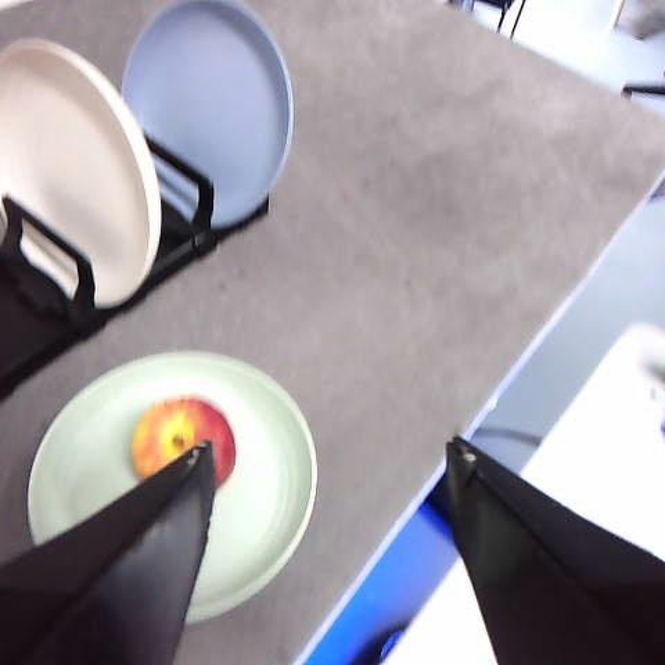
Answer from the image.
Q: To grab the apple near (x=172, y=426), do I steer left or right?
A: I'm going with left.
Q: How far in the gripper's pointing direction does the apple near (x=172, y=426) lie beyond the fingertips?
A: Estimated 10.4 in.
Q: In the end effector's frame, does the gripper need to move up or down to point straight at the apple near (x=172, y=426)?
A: Move down.
